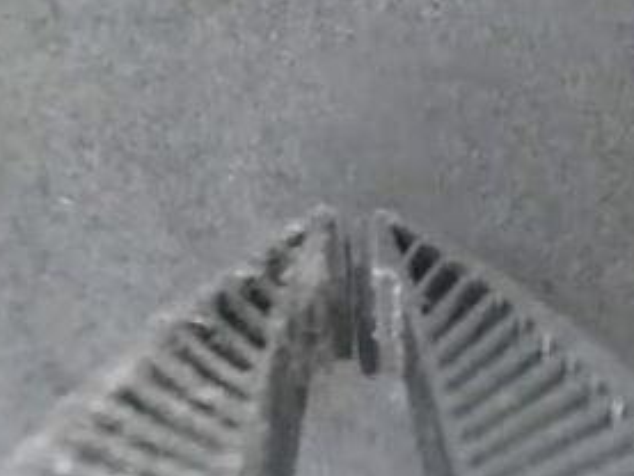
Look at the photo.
<question>How far away does the point at 99,287 sit from the point where this was shot?</question>
<answer>148 millimetres.</answer>
<question>The point at 472,191 or the point at 600,401, which one's closer?</question>
<answer>The point at 600,401.</answer>
<question>what depth is the point at 413,470 at</question>
<answer>148 millimetres.</answer>
<question>Is the point at 484,429 in excess of 59 millimetres from the lens? True or false?</question>
<answer>True.</answer>
<question>Please report the distance between the lens and the point at 561,177.</question>
<answer>146 millimetres.</answer>
<question>Give me the range from the camera to the point at 607,170.</question>
<answer>146 millimetres.</answer>
